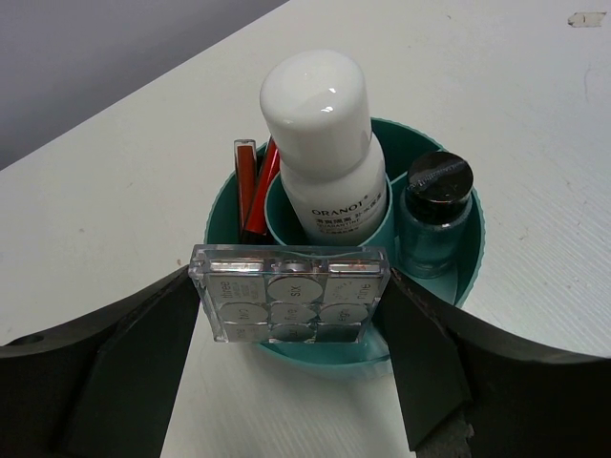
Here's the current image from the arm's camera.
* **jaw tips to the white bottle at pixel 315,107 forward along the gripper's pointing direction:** 2.0 cm
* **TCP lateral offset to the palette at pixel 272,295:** 0.6 cm to the left
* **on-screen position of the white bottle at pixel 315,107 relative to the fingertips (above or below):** Above
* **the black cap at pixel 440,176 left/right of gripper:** Right
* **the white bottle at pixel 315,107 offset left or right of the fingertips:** 0.9 cm to the right
